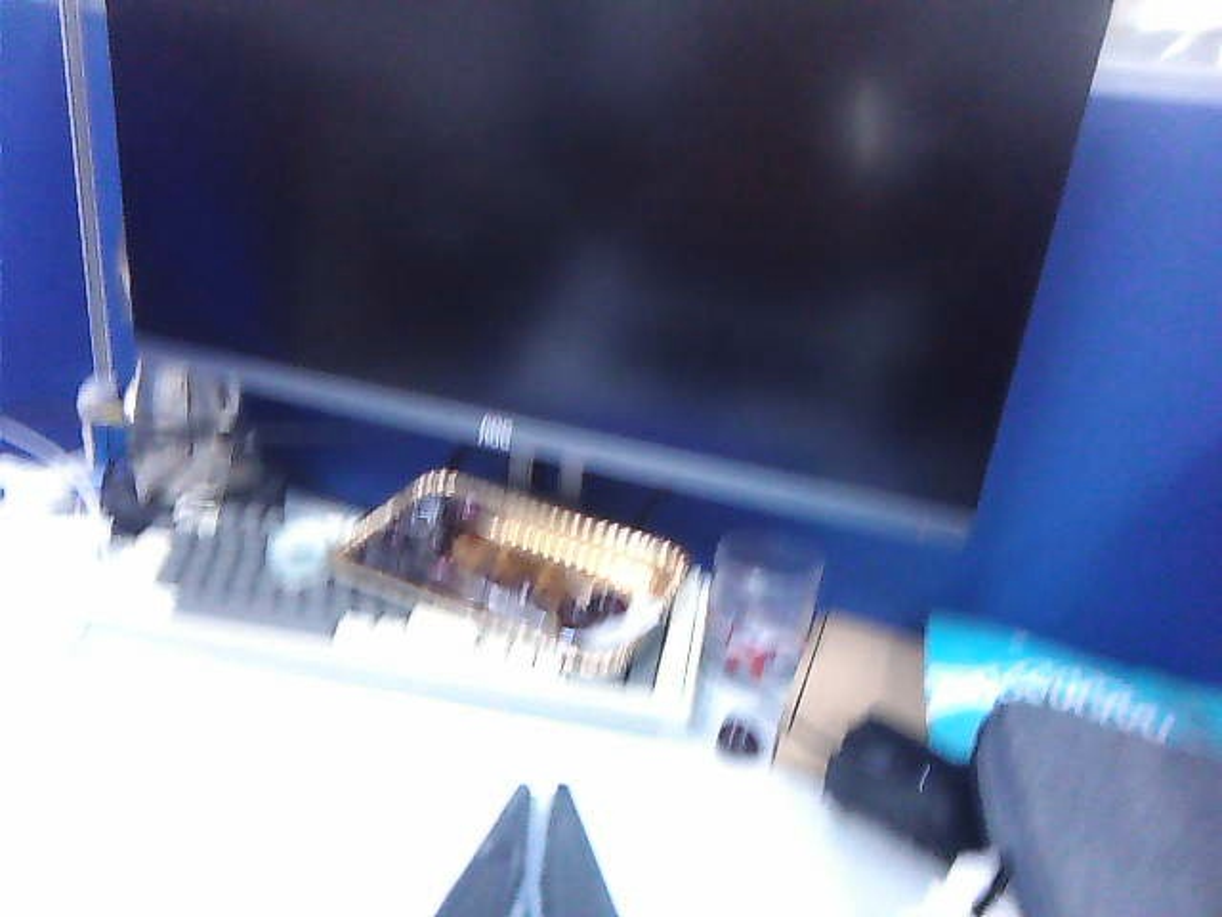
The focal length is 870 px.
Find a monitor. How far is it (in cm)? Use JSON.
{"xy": [611, 249], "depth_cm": 52.7}
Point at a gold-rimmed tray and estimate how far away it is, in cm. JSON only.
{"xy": [512, 545], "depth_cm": 66.3}
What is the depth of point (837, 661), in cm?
64.0
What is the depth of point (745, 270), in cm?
50.7
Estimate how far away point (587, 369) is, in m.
0.559
